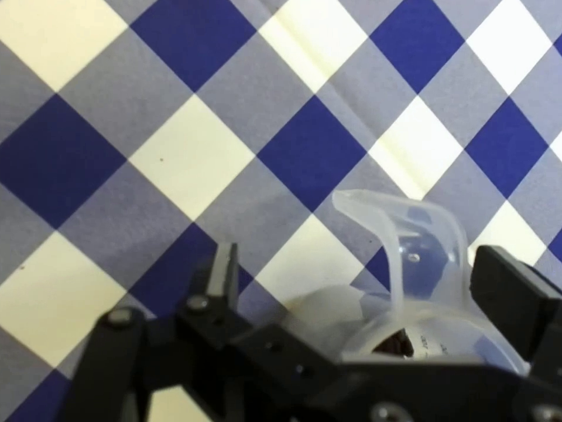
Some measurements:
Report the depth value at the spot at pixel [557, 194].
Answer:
25.9 centimetres
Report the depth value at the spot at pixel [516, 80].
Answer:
25.0 centimetres
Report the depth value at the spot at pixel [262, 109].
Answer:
21.1 centimetres
